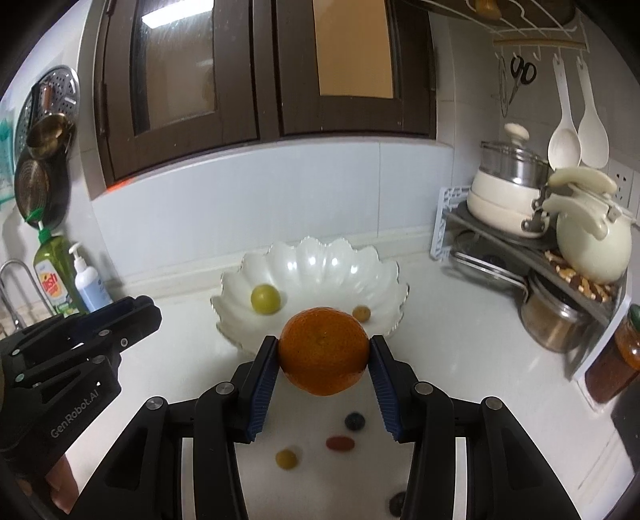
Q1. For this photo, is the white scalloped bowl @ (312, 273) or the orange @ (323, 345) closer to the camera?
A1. Looks like the orange.

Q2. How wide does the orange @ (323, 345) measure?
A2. Looks like 4.1cm.

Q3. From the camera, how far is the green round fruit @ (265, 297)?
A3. Roughly 37.2cm from the viewpoint.

